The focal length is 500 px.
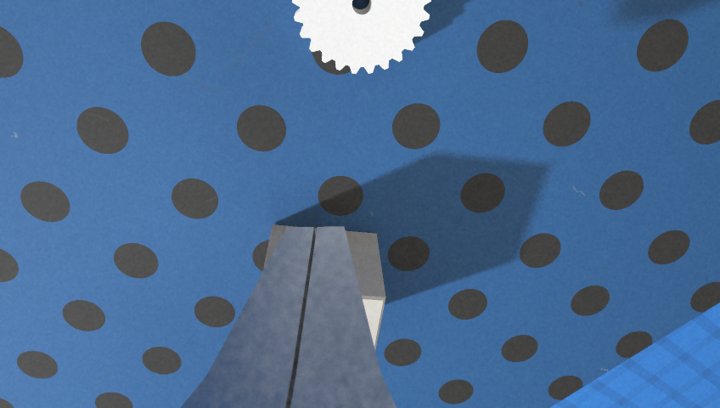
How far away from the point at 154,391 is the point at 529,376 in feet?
0.60

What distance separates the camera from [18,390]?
23.5 cm

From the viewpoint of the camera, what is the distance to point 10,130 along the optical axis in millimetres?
175

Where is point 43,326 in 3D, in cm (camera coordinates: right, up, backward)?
(-13.7, -5.3, -21.7)

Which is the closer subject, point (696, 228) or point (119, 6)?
point (119, 6)

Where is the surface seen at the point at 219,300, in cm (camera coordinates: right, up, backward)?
(-6.0, -4.1, -21.5)

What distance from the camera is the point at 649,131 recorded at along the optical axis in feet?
0.61

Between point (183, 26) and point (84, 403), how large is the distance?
0.618 feet

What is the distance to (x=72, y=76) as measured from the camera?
0.549 ft

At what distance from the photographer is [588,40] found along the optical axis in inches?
6.69

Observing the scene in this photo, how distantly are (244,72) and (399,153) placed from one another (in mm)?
62

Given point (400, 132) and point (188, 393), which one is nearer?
point (400, 132)

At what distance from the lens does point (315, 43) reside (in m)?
0.15

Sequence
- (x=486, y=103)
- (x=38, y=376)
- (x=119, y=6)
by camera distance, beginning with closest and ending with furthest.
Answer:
(x=119, y=6)
(x=486, y=103)
(x=38, y=376)

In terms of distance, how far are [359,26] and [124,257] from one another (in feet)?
0.43

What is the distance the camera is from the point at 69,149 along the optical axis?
17.9cm

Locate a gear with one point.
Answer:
[361,30]

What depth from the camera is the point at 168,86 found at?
17.0cm
